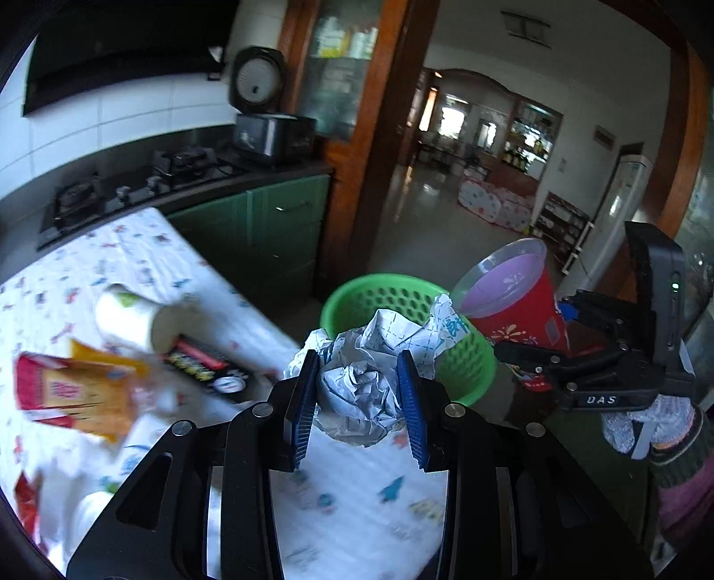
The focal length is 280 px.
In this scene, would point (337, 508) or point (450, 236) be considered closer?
point (337, 508)

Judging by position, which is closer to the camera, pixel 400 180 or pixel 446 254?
pixel 446 254

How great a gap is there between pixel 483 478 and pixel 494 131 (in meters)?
5.162

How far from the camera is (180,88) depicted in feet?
2.383

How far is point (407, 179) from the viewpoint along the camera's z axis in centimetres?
412.6

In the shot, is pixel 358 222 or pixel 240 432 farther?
pixel 358 222

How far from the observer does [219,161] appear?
2.800 feet

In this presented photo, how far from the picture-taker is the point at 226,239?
0.823 metres

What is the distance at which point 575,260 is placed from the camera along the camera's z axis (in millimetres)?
1533

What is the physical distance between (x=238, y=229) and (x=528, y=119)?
474.4 centimetres

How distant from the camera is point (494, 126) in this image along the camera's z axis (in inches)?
146.32

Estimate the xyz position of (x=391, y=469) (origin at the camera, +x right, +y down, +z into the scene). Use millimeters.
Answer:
(29, 164, 209)

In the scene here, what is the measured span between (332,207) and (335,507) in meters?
1.164

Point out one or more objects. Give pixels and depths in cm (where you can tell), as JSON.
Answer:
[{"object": "dark wrapper", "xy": [201, 362], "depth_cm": 23.7}, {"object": "crumpled paper", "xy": [362, 393], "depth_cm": 10.5}, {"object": "counter", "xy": [357, 482], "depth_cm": 19.4}, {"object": "white paper cup", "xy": [134, 317], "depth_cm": 21.1}, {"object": "green basket", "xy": [464, 357]}]

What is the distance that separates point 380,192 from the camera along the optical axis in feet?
4.088

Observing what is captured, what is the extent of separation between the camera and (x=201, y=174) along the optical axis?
74.0 centimetres

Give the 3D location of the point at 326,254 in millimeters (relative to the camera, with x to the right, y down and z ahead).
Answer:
(-161, -163, 1339)

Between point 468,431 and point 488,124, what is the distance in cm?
518.0
